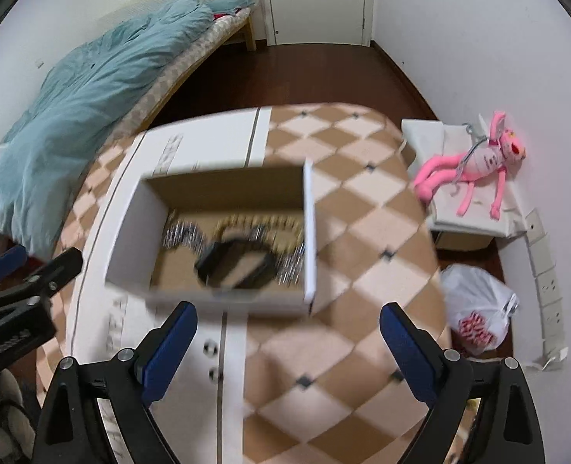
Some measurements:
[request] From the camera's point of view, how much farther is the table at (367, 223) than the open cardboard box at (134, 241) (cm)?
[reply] Around 3.8 centimeters, I think.
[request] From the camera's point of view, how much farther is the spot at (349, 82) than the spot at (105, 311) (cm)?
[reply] Around 101.7 centimeters, I think.
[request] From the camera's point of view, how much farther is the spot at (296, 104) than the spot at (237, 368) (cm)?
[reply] Around 94.3 centimeters, I think.
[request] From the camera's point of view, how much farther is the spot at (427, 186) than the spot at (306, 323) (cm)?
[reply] Around 28.9 centimeters, I think.
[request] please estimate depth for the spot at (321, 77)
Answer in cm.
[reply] Looks like 127.7 centimeters.
